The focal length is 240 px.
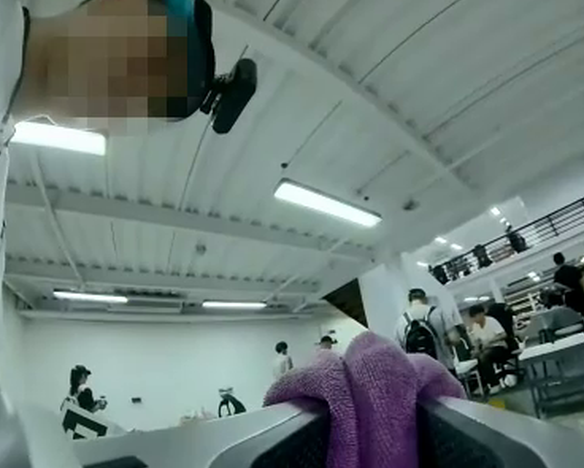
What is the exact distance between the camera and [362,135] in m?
1.933

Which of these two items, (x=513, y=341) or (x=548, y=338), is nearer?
(x=548, y=338)

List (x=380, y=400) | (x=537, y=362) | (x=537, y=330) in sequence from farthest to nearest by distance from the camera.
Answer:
(x=537, y=330)
(x=537, y=362)
(x=380, y=400)

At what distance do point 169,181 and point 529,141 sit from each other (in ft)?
11.708

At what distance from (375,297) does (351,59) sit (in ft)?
11.325

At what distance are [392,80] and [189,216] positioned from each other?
7.257 feet

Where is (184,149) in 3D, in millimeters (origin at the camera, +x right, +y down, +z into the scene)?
(-858, -660, 1966)

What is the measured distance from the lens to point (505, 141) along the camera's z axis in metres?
1.783

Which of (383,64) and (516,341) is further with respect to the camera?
(516,341)

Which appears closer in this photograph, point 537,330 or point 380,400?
point 380,400

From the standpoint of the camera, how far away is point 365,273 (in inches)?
161.84

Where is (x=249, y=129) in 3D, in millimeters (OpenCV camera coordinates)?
(-339, -780, 1870)

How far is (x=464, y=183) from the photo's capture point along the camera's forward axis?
7.107ft

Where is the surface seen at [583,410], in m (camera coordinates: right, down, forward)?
(2.504, 1.563, 0.717)

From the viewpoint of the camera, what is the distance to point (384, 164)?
2.210m

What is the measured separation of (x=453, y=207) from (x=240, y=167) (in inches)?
100.14

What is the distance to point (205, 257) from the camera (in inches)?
138.21

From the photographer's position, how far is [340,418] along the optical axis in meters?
0.078

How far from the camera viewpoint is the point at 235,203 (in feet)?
8.527

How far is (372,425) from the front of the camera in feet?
0.237

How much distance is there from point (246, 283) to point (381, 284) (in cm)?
236.3

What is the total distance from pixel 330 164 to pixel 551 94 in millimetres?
2179

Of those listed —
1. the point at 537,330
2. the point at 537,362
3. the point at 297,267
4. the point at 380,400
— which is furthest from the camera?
the point at 297,267
